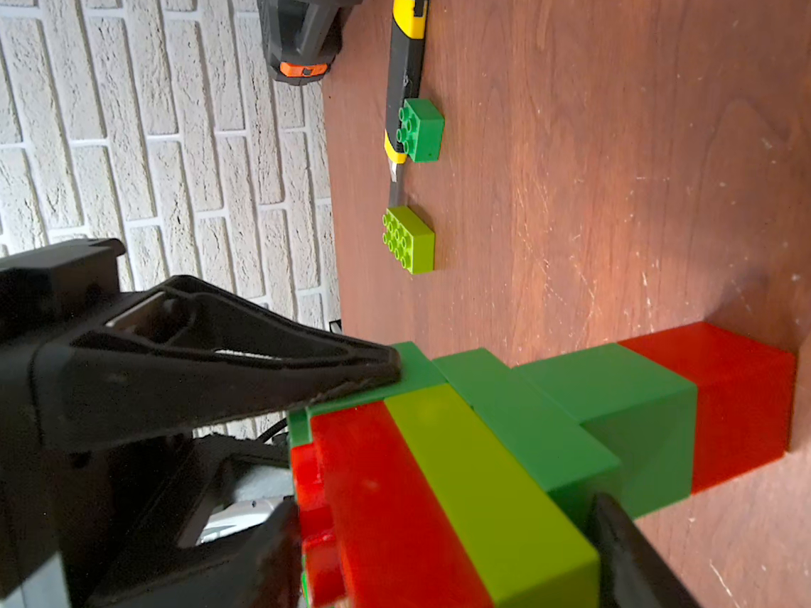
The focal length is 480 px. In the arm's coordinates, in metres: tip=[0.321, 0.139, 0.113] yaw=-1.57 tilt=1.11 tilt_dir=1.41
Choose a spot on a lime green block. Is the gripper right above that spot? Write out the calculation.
Lime green block: pixel (455, 477)
Going straight down, the gripper lands at: (669, 432)
Offset right in the picture ≈ -0.001 m
Offset up in the picture ≈ 0.010 m, after correcting for the viewing angle (in raw pixels, the point is below the landing spot)
Picture right, in the arm's axes = (cos(yaw), sin(yaw)) = (cos(-1.57), sin(-1.57)) = (0.001, -1.000)
Picture up, in the arm's axes = (-sin(yaw), cos(yaw)) = (1.000, 0.001)
Move = offset right × picture right + offset up × picture up = -0.001 × (0.001, -1.000) + 0.010 × (1.000, 0.001) = (0.010, 0.001) m
New position = tip + move = (0.321, 0.139) + (0.010, 0.001) = (0.331, 0.140) m
Length of the move = √(0.010² + 0.001²) = 0.010 m
Lined up (within 0.02 m)? 0.010 < 0.02, so yes
